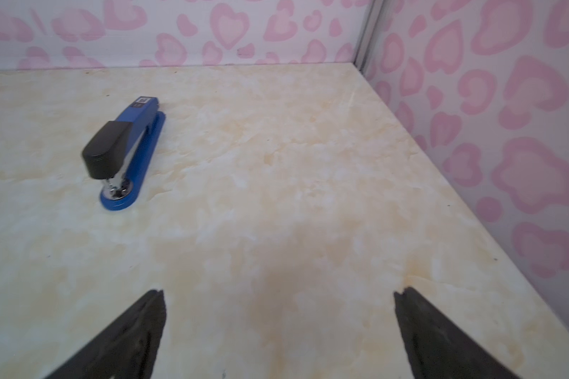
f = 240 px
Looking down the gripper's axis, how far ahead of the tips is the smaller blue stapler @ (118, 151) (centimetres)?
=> 15.9cm
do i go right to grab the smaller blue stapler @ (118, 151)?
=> No
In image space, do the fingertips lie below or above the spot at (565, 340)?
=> Above
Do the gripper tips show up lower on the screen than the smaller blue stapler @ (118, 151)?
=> Yes
